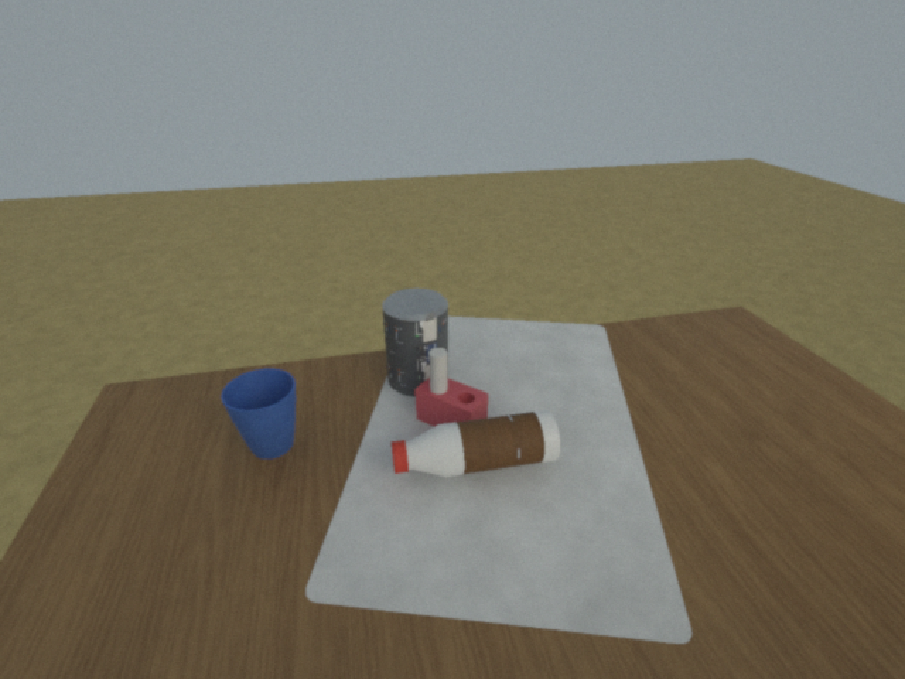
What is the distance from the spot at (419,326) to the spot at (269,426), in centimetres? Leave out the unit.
18
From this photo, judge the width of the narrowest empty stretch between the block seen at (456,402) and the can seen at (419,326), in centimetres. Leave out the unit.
1
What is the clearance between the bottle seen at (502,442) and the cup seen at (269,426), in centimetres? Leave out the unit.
10
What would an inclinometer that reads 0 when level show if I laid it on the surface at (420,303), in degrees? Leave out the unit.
0
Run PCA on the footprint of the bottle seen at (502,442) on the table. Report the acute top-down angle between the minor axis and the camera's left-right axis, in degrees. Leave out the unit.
78
